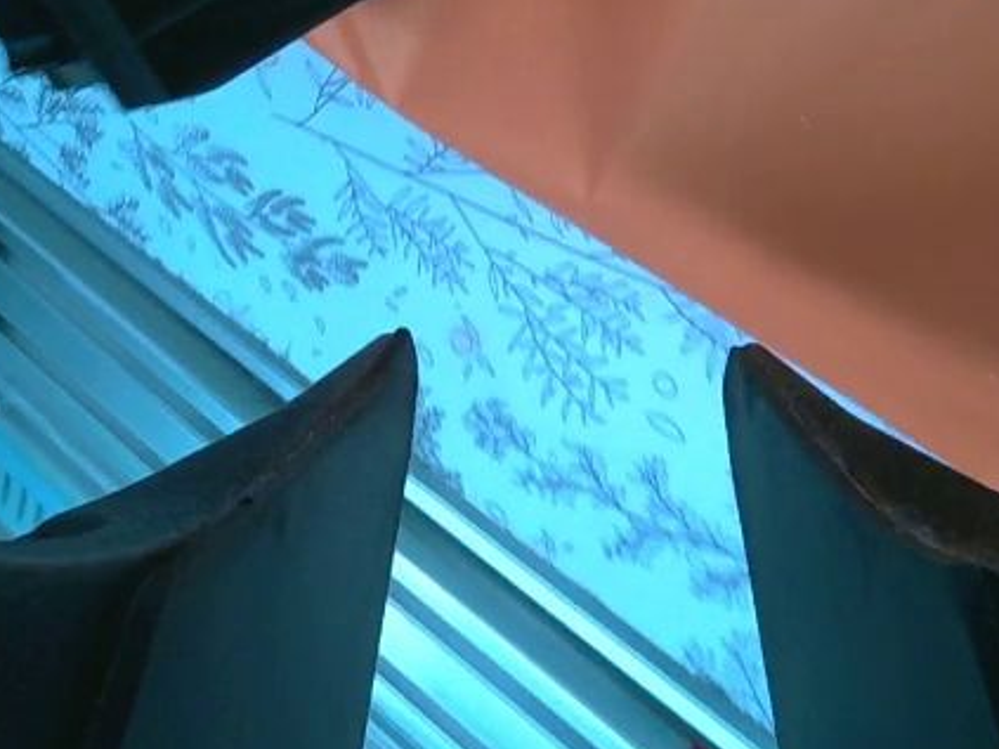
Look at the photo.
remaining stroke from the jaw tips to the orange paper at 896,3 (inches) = 3.4
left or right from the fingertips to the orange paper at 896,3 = right
